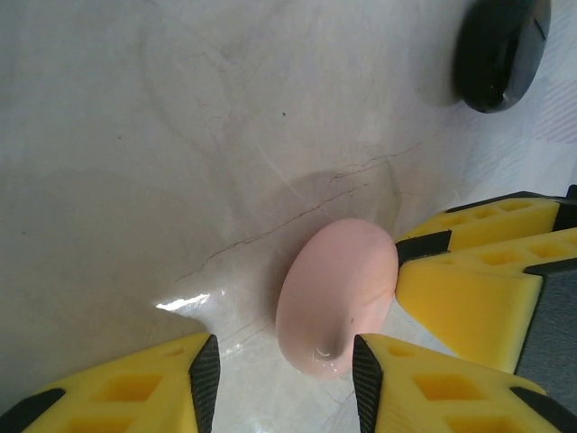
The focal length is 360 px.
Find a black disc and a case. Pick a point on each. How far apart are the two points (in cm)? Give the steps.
Black disc: pixel (500, 50), depth ~ 12.6 cm
Case: pixel (338, 289), depth ~ 9.4 cm
Gap in the image plane ~ 10.2 cm
Depth gap = 12.6 - 9.4 = 3.2 cm
Total distance = sqrt(gap in the image plane**2 + depth gap**2) = sqrt(10.2**2 + 3.2**2) = 10.7 cm
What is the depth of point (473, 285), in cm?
9.8
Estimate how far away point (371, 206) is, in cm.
13.0
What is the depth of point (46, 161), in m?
0.055
